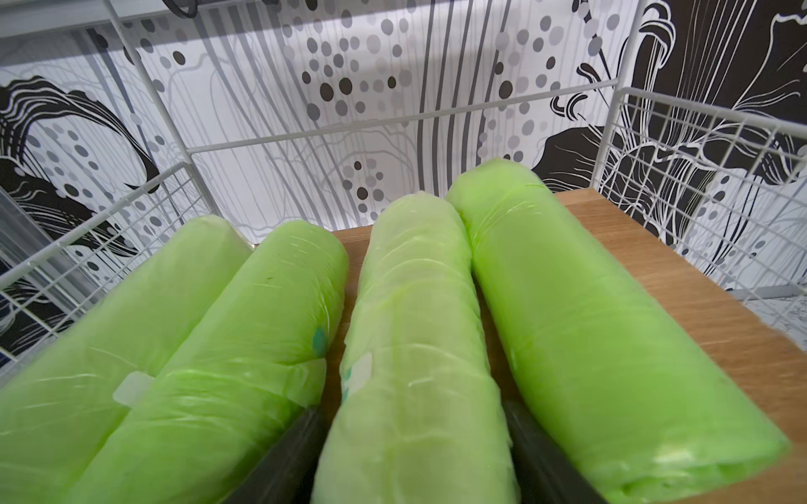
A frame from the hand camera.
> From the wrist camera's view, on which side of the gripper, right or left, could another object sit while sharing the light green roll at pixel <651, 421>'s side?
right
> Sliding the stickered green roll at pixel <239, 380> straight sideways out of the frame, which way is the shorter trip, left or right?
left
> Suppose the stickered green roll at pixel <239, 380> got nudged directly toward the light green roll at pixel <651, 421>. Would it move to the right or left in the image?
right
